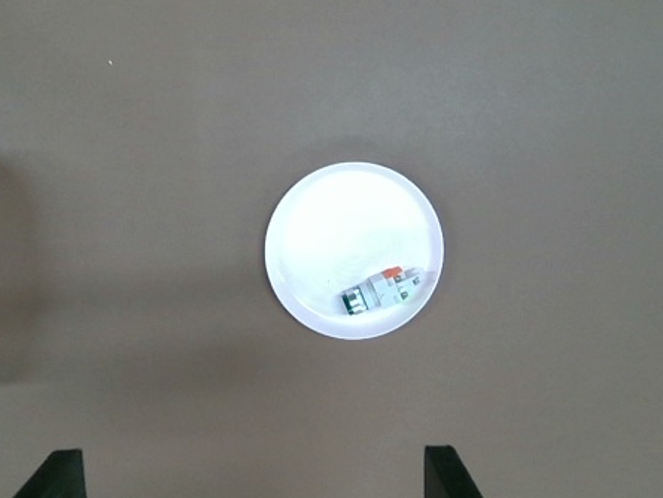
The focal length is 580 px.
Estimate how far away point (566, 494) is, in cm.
63.8
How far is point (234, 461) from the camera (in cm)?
64.4
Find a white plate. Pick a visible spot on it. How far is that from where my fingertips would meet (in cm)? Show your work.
Where the fingertips would meet: pixel (254, 458), depth ≈ 16.4 cm
White plate: pixel (353, 222), depth ≈ 60.6 cm
Ahead = object depth - fingertip depth = 60.6 - 16.4 = 44.2 cm
Right of the fingertips ≈ 7.5 cm
Down from the fingertips ≈ -8.7 cm
Straight-line distance = sqrt(ahead^2 + right^2 + down^2) = sqrt(44.2^2 + 7.5^2 + (-8.7)^2) = 45.7 cm
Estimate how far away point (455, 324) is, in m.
0.620
